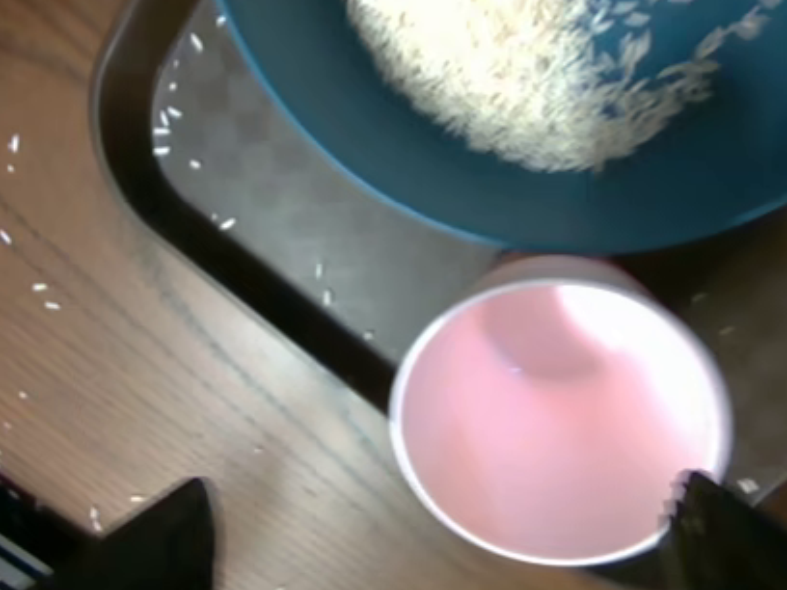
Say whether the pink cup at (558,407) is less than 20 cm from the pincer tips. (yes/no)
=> Yes.
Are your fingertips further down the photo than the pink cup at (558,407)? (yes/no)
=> Yes.
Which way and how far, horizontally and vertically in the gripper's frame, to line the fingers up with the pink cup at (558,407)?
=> Right by 4.2 cm, then down by 5.2 cm.
